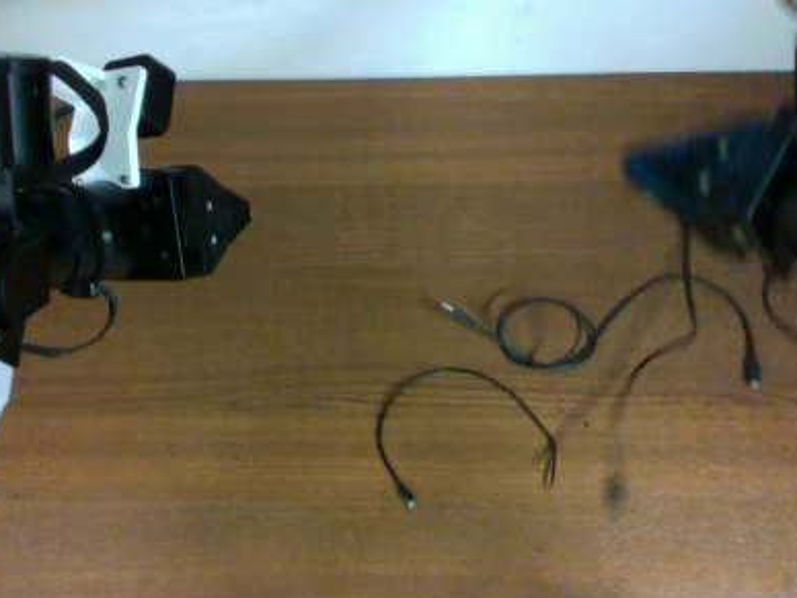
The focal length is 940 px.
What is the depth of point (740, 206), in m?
0.46
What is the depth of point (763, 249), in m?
0.49
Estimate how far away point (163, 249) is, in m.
0.56
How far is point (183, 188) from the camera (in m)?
0.55
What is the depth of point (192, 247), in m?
0.56
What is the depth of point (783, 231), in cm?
47.4
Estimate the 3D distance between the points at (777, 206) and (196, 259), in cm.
32.3
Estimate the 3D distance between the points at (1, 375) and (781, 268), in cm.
41.6
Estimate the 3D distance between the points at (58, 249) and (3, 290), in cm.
8.9
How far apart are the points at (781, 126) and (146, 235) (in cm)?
34.6
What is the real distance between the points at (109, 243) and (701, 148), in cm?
33.6
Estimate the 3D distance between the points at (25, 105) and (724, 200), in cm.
35.1
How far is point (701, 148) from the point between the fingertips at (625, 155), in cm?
4.3
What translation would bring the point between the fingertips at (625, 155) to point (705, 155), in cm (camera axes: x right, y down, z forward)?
3.9, 0.4, -1.8
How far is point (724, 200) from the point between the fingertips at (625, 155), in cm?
9.6
